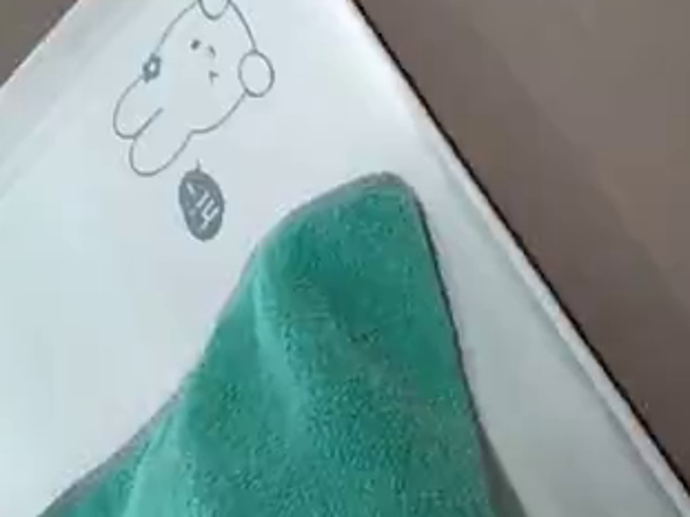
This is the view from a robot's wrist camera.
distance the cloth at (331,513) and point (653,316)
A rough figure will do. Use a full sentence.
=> Measured point to point, the cloth at (331,513) and point (653,316) are 81 millimeters apart.
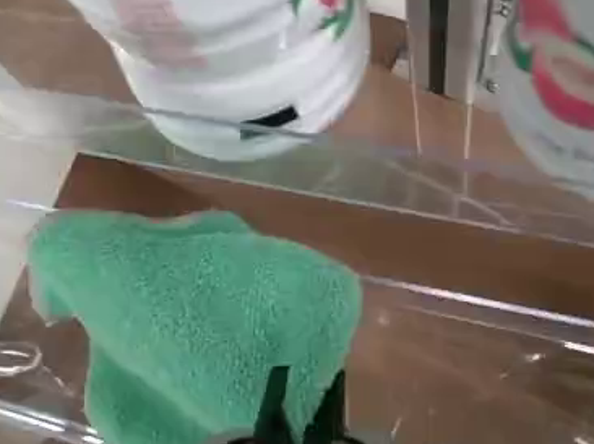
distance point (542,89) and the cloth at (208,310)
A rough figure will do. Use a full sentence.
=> Measured point to point, point (542,89) and the cloth at (208,310) are 97 millimeters apart.
